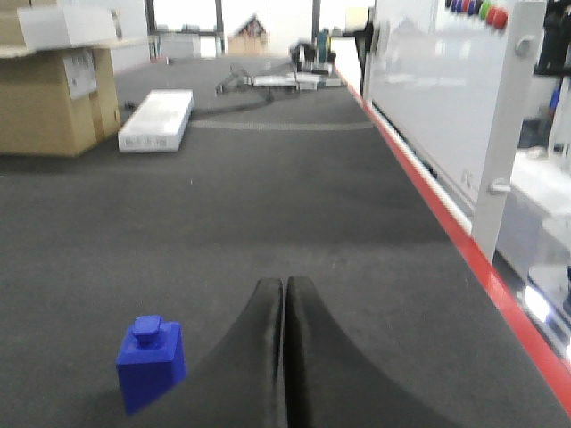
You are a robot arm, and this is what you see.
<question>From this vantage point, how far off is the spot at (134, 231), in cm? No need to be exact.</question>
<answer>68 cm.</answer>
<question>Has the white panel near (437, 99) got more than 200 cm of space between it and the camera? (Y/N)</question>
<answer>N.</answer>
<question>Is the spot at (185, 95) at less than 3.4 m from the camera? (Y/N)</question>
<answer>Y.</answer>
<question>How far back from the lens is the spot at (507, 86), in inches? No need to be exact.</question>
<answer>22 in.</answer>
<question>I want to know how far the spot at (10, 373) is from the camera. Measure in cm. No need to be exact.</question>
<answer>42 cm.</answer>
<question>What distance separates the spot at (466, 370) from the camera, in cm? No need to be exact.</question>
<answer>42 cm.</answer>
